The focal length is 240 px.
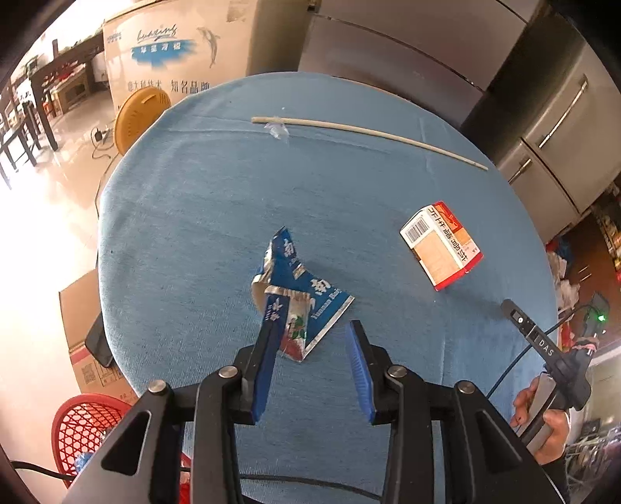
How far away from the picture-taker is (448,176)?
358 millimetres

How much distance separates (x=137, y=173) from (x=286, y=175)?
0.183m

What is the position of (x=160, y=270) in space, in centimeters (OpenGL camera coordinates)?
(-12.9, -0.4, -17.7)

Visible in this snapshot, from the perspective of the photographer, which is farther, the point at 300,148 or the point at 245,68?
the point at 245,68

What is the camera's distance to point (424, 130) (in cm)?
43.4

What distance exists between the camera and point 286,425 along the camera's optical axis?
148mm

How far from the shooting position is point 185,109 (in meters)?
0.282

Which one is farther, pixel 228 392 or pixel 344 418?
pixel 344 418

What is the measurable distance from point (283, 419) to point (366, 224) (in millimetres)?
203

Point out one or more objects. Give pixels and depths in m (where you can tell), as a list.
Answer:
- long pale stick (371, 132): 0.348 m
- crumpled blue snack wrapper (299, 295): 0.171 m
- yellow disc (142, 116): 0.632 m
- red mesh basket (84, 430)
- round blue table (217, 217): 0.212 m
- chest freezer (175, 54)

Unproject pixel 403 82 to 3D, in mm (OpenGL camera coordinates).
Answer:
(286, 563, -530)

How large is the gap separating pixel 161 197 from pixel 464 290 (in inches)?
14.18

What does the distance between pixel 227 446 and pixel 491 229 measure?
0.456 meters

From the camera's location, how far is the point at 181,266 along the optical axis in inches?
7.23

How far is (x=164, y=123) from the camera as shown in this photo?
0.838ft

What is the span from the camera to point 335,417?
158mm

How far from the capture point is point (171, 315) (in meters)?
0.165

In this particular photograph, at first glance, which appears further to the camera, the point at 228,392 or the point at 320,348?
the point at 320,348
